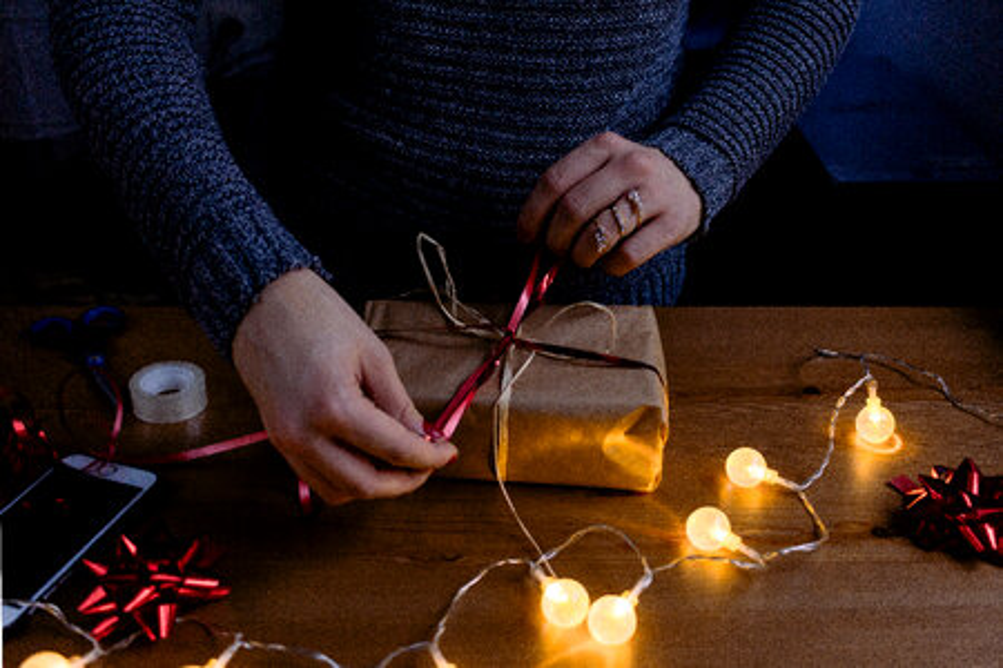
[INFO] depth at the scissors at x=83, y=341 (cm): 96.9
[INFO] depth of the red glitter bow at x=145, y=591 (cm): 75.3
[INFO] the roll of tape at x=168, y=393 depth from viewpoint (cm): 91.0
[INFO] measured distance the roll of tape at x=168, y=393 to the scissors at x=83, y=341 (cm): 10.7
[INFO] the surface at x=54, y=419 depth estimate (cm): 90.5
[INFO] lens-to-surface at x=288, y=350 distance (cm): 74.0
